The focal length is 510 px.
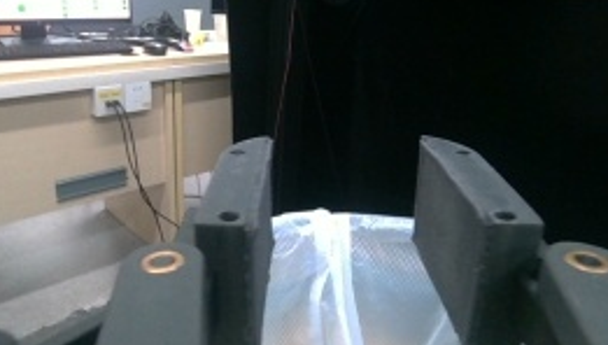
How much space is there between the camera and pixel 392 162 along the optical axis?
1398 mm

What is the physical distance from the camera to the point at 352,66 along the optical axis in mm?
1421

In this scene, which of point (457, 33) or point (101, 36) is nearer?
point (457, 33)

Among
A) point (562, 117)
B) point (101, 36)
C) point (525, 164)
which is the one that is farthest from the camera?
point (101, 36)

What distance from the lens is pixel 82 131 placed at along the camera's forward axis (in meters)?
1.41

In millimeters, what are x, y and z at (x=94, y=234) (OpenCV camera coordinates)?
(-815, 239, 1955)

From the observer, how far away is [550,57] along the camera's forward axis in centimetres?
102.1

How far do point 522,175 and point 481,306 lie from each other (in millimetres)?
1143

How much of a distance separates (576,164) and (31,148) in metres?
1.32

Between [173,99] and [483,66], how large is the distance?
3.014 ft

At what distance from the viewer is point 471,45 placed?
3.741ft

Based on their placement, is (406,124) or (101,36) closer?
(406,124)

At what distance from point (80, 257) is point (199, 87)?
763mm

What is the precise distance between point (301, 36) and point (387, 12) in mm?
239

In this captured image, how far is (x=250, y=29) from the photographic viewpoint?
1339 millimetres

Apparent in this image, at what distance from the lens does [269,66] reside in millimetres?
1408

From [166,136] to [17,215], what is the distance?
0.48 meters

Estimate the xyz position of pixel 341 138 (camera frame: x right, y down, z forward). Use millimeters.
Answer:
(110, -101, 1505)

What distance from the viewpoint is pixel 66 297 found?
1.58 metres

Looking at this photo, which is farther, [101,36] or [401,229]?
[101,36]

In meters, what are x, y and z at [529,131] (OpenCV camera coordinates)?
(0.486, -0.088, 1.093)

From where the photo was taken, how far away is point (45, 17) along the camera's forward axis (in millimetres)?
1567

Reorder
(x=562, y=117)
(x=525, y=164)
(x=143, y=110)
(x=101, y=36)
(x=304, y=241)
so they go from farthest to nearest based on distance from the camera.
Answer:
(x=101, y=36) > (x=143, y=110) > (x=525, y=164) > (x=562, y=117) > (x=304, y=241)
